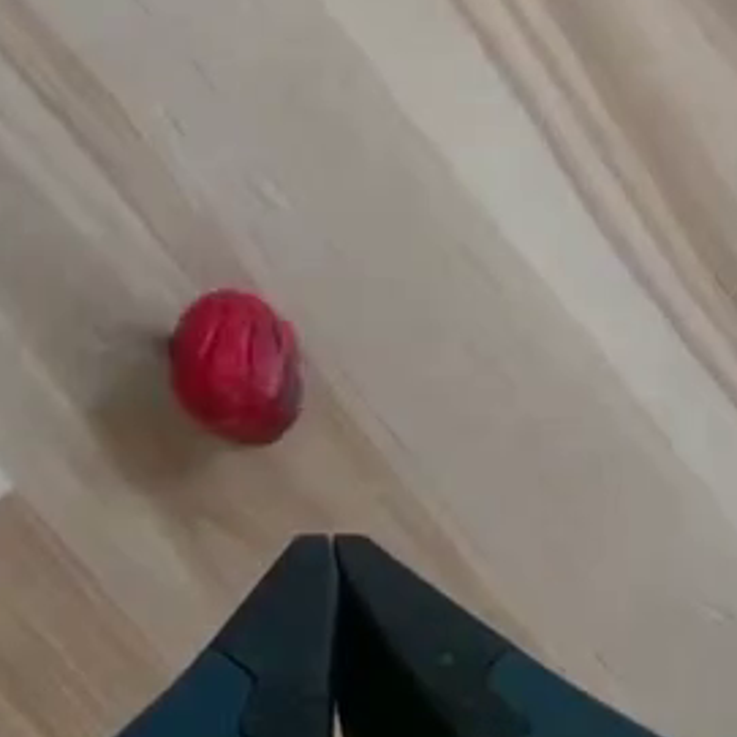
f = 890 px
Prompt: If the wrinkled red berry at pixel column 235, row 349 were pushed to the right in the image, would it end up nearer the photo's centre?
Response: yes

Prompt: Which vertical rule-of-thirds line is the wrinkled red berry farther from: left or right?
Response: right

